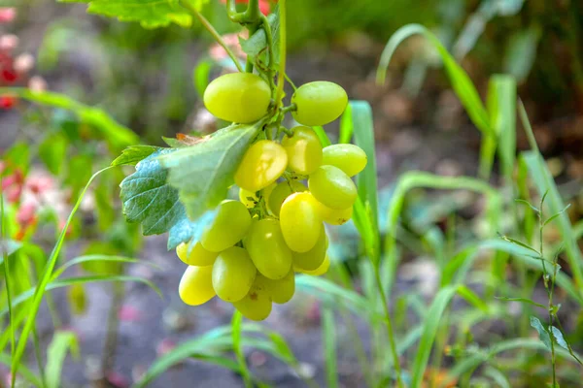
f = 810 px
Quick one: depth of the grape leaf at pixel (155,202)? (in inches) About 11.8 inches.
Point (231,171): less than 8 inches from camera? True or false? False.
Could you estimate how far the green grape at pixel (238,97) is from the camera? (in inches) About 11.2 inches.
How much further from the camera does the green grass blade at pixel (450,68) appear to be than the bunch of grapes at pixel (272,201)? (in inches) About 7.0 inches.
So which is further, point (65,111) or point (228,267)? Point (65,111).
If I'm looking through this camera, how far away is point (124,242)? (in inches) About 21.3 inches.
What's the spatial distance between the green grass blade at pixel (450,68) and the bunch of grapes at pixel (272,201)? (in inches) About 8.7 inches.
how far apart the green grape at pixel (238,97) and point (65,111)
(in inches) About 11.3 inches.
